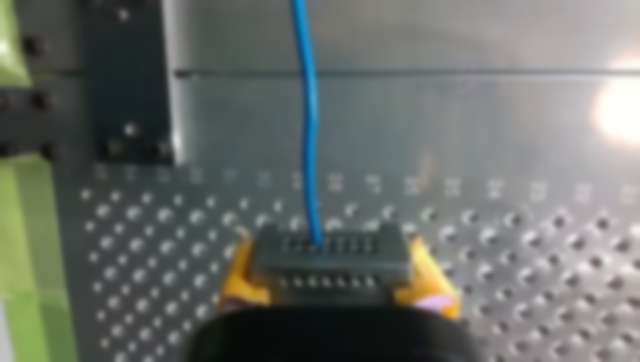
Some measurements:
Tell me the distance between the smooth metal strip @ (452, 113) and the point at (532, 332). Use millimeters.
123 mm
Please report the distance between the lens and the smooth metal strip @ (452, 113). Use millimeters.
221 mm
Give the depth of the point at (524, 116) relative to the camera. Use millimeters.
215 mm
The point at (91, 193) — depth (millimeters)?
274 mm
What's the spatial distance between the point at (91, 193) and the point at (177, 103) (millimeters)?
82 mm
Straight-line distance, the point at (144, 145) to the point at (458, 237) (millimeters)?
177 mm
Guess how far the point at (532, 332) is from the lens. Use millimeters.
240 mm
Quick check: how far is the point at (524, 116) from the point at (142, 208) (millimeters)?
213 mm
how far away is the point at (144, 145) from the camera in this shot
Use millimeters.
253 mm
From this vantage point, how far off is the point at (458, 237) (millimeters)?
235 mm
